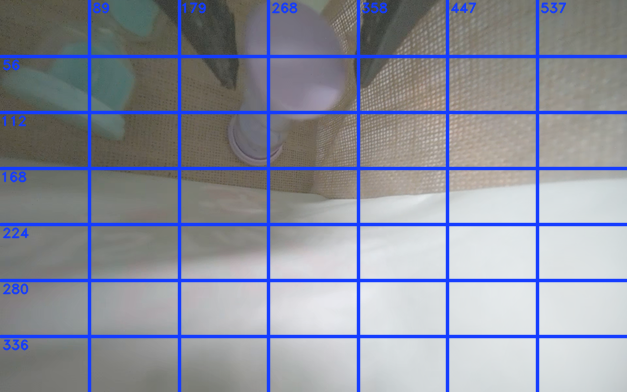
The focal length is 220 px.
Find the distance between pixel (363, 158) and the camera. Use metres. 0.136
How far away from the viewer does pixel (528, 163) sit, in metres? 0.068
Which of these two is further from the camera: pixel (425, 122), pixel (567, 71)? pixel (425, 122)
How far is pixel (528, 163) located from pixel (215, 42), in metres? 0.108
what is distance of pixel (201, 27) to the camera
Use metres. 0.067
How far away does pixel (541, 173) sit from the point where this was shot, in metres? 0.064
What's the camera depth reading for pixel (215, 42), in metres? 0.076
